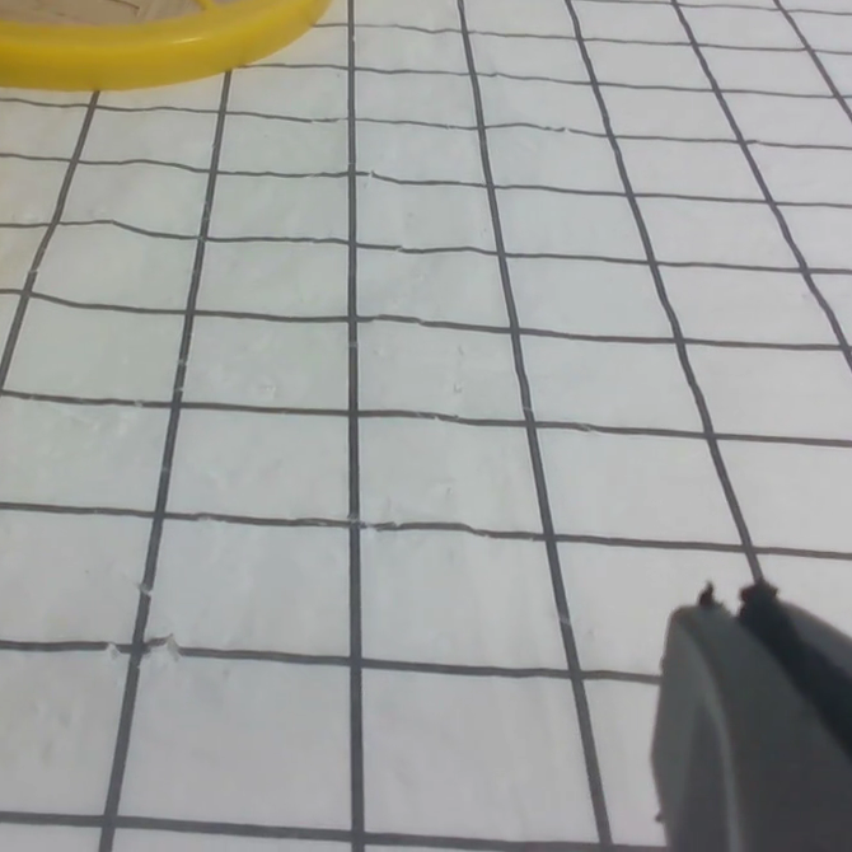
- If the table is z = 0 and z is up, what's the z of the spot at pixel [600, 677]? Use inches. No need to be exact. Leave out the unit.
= 0
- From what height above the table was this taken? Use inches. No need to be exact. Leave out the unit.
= 8
